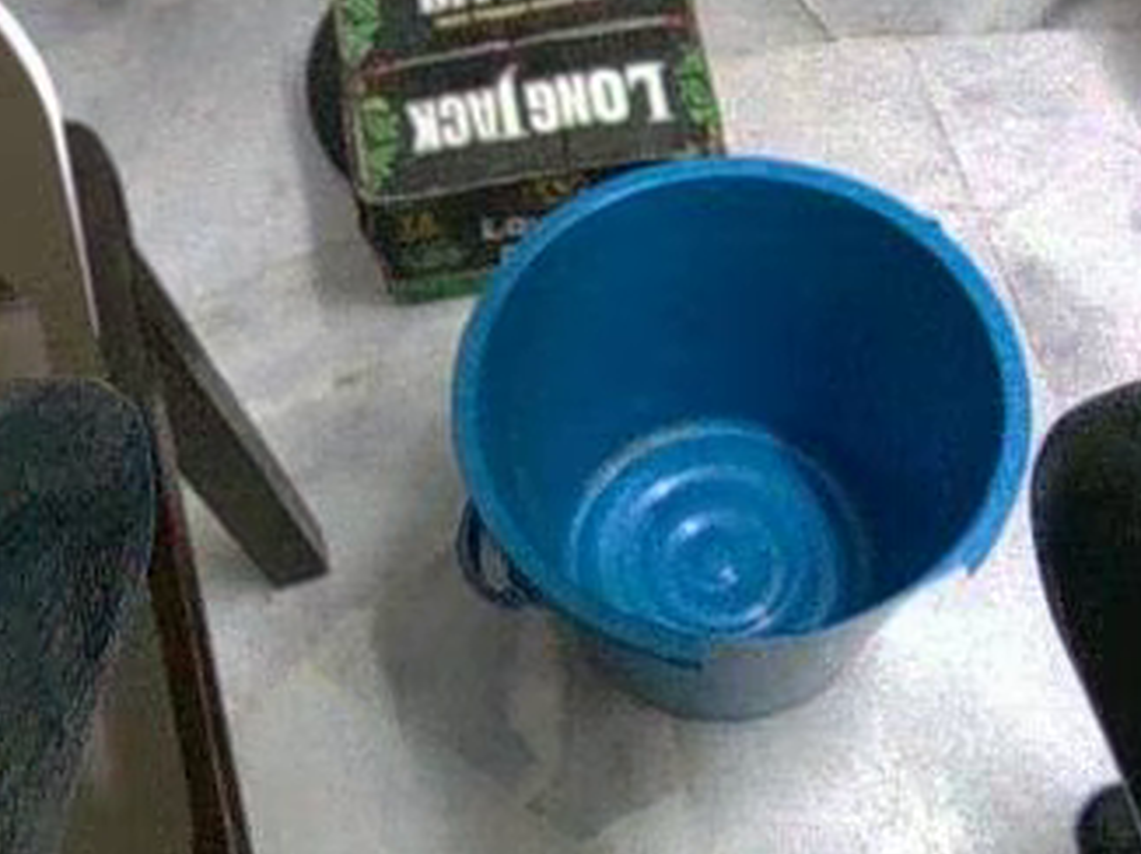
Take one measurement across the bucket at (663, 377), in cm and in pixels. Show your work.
Real size ≈ 25.9 cm
Edge pixels: (499, 270), (962, 572)
Size in the image = √((962 - 499)² + (572 - 270)²) = 553 px
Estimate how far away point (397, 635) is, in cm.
85.6
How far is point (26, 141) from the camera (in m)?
0.390
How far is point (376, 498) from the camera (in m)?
0.896
